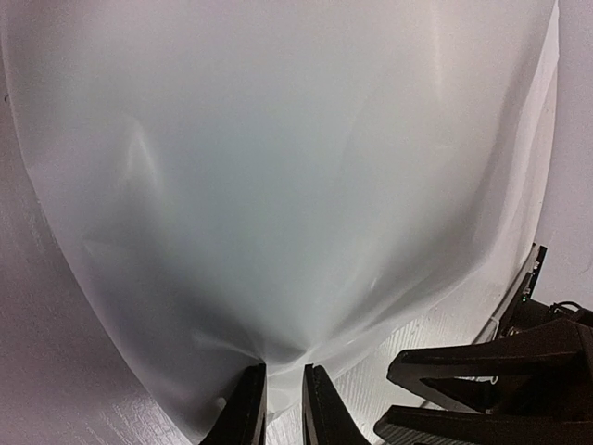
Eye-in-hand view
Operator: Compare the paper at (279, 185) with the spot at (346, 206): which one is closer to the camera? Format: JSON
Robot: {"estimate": "paper at (279, 185)"}
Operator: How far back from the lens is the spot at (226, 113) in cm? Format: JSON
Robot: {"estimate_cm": 6.5}
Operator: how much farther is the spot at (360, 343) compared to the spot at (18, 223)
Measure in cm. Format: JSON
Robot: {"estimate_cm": 9.0}
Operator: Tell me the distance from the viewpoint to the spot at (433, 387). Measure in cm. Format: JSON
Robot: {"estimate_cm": 11.1}
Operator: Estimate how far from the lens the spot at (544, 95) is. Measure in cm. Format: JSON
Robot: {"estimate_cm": 30.7}
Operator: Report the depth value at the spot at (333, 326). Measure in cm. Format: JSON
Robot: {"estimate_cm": 11.4}
